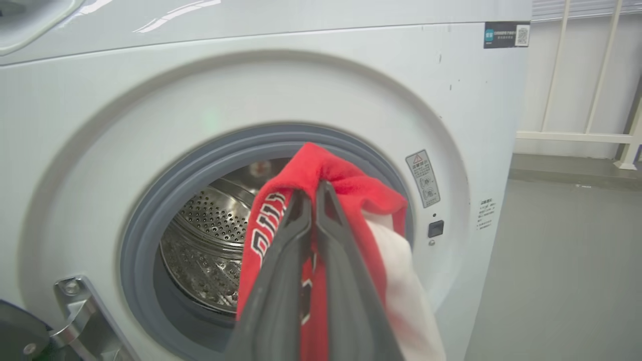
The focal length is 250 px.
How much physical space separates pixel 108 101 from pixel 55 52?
0.04 meters

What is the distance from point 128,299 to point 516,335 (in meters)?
0.88

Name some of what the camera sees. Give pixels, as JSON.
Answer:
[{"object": "red garment", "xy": [346, 185]}]

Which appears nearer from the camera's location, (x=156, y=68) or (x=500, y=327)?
(x=156, y=68)

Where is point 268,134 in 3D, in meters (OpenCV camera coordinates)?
(-0.047, -0.038, 0.230)

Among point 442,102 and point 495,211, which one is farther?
point 495,211

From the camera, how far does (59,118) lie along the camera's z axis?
6.73 inches

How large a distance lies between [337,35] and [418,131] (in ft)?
0.44

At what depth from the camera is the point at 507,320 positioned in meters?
0.67

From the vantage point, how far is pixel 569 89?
1.51 m

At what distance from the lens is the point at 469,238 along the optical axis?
339mm

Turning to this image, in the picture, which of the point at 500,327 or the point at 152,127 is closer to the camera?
the point at 152,127

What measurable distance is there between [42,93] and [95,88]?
0.03 metres

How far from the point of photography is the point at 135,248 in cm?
23.6

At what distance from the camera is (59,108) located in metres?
0.17

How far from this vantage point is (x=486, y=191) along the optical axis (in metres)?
0.32

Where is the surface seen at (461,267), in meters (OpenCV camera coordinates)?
(0.207, 0.134, 0.356)

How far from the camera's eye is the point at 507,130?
0.29 m
